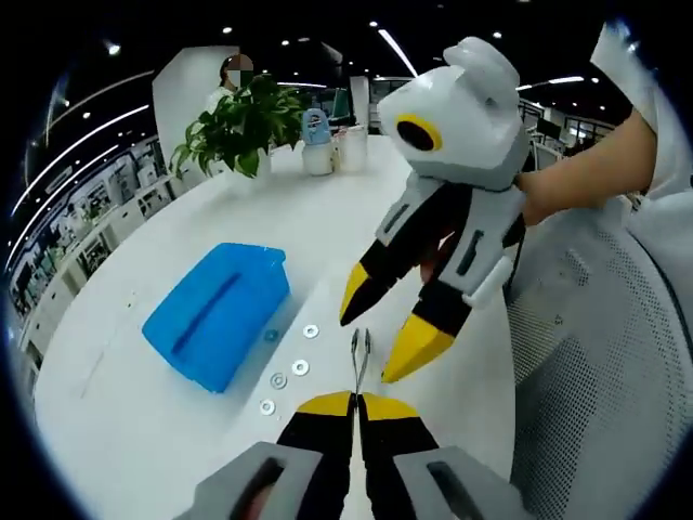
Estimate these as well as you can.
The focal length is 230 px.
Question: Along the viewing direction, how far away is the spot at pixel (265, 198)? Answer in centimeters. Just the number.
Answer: 53.9

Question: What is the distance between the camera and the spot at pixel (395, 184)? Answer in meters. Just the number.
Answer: 0.534

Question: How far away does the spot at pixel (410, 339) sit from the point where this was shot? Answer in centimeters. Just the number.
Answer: 11.8

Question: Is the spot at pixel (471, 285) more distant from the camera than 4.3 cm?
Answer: Yes.

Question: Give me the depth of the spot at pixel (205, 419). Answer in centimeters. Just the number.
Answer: 15.9

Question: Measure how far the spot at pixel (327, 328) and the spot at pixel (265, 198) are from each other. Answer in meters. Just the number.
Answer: 0.447

